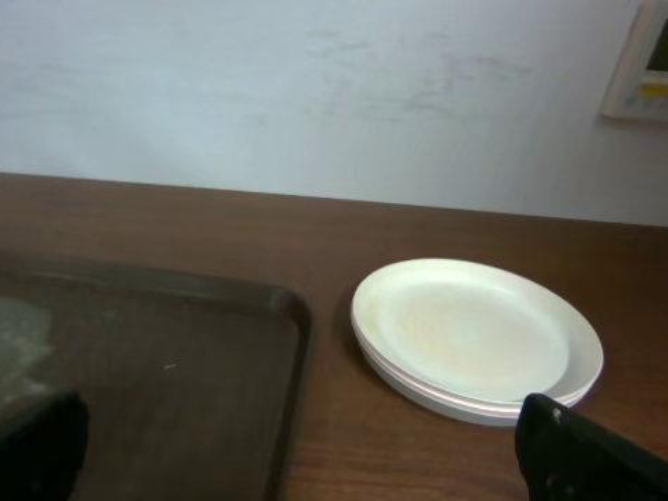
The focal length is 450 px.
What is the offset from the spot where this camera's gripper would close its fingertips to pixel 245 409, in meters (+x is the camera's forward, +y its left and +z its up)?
(0.205, 0.052, -0.073)

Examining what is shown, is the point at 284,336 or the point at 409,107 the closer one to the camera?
the point at 284,336

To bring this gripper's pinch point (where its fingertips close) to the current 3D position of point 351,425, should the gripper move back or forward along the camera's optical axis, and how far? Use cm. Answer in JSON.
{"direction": "forward", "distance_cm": 20.7}

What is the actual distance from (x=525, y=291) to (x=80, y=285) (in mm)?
403

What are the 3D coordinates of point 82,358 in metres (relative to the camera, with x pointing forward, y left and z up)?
(0.319, 0.185, -0.080)

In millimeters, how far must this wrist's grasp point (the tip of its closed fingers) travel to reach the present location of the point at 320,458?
205

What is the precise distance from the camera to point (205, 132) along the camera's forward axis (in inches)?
23.01

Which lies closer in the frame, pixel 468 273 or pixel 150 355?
pixel 150 355

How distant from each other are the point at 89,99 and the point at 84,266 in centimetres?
27.4

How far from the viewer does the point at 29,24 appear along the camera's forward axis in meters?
0.52

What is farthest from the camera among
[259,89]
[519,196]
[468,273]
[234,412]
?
[519,196]

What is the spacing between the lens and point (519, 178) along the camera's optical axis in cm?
62.6

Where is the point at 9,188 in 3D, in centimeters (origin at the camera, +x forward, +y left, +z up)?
(55.7, 42.6, 8.1)

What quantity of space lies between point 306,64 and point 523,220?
1.172ft

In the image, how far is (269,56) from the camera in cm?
54.3

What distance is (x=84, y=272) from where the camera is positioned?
403mm

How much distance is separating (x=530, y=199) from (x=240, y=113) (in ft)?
1.35

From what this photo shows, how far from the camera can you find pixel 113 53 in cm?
53.4

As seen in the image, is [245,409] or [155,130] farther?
[155,130]

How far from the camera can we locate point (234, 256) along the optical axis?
0.47 m

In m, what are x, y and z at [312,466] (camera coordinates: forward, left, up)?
(0.271, 0.013, -0.130)

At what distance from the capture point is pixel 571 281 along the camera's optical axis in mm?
504

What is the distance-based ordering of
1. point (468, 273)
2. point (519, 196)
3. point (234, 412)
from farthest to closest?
point (519, 196) > point (468, 273) > point (234, 412)

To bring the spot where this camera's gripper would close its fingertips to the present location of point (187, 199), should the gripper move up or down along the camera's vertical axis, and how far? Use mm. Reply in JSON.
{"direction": "up", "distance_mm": 102}

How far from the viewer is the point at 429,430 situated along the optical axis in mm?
305

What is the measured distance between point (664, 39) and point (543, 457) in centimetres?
63.7

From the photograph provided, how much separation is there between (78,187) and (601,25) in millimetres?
677
